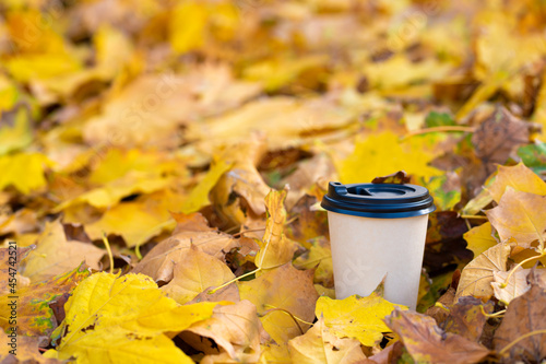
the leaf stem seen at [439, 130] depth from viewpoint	807mm
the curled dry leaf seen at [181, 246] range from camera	661mm
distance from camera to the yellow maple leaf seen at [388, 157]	763mm
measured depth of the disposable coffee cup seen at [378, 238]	592mm
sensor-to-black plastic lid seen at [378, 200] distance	580mm
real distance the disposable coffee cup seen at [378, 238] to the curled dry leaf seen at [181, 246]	172mm
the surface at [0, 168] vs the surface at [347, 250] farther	the surface at [0, 168]
